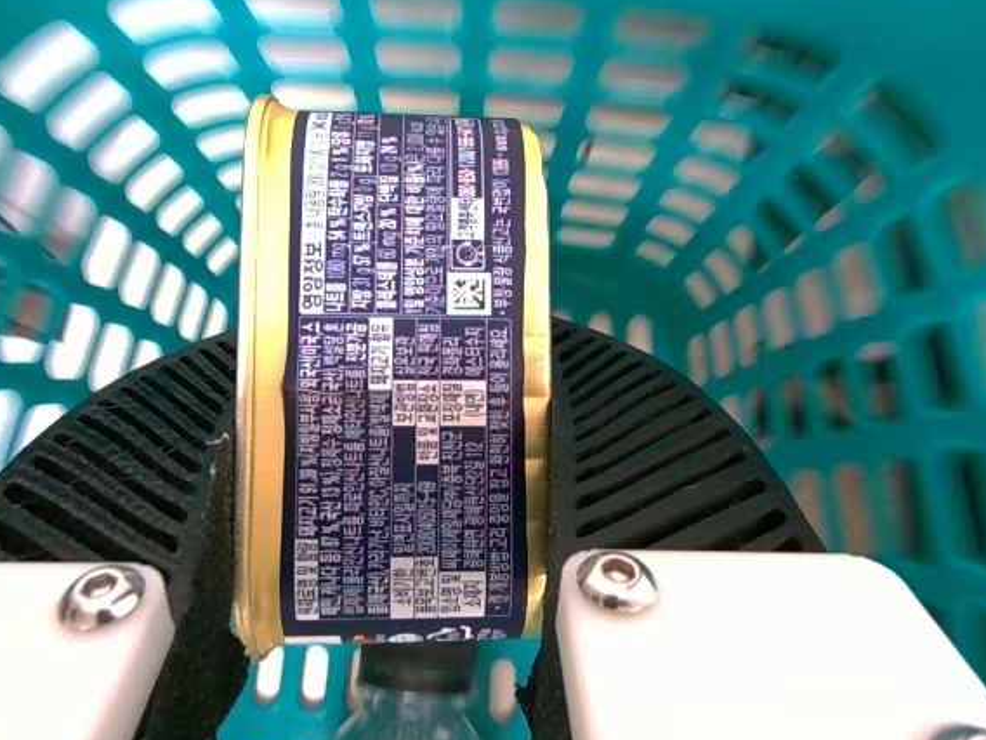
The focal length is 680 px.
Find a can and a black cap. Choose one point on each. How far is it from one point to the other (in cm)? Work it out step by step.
Can: at (394, 372), depth ≈ 10.5 cm
Black cap: at (403, 667), depth ≈ 22.4 cm
Difference in the image plane ≈ 10.6 cm
Depth difference = 22.4 − 10.5 = 11.9 cm
Distance = √(difference in the image plane² + depth difference²) = √(10.6² + 11.9²) = 15.9 cm
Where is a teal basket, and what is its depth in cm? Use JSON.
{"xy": [766, 108], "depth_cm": 20.4}
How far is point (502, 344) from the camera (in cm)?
10.7
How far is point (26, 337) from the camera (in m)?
0.175
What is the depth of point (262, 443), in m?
0.102
